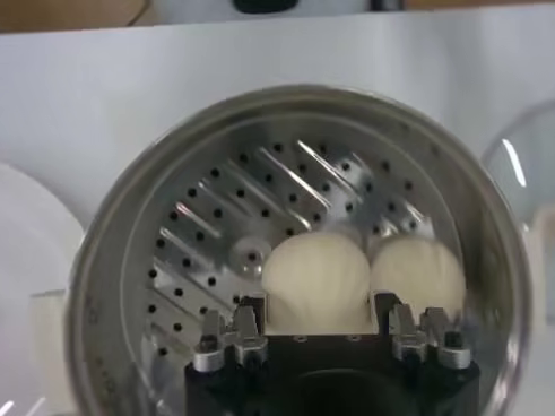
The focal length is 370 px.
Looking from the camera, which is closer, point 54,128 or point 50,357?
point 50,357

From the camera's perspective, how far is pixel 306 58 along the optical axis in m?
0.429

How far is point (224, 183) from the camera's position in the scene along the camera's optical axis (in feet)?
0.973

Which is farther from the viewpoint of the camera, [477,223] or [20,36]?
[20,36]

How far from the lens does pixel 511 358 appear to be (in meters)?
0.244

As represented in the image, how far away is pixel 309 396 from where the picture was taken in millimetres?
126

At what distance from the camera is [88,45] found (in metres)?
0.408

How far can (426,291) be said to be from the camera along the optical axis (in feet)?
0.904

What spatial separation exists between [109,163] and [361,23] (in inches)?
13.01

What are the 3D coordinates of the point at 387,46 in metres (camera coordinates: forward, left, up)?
(0.439, -0.133, 0.195)

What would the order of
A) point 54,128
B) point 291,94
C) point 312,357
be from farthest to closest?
1. point 54,128
2. point 291,94
3. point 312,357

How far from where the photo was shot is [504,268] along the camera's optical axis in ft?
0.811

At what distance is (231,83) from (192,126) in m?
0.213

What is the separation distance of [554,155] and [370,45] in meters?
0.279

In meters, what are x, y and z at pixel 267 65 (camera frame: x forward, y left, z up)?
(0.422, 0.011, 0.162)

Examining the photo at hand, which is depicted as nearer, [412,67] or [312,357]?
[312,357]

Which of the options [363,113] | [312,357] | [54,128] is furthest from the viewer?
[54,128]

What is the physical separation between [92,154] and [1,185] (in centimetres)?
9.2

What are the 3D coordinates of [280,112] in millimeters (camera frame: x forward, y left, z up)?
(277, -3, 71)

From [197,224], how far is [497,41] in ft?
1.429

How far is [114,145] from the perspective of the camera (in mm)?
408

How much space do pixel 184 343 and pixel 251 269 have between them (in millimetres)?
81

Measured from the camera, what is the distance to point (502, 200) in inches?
9.11
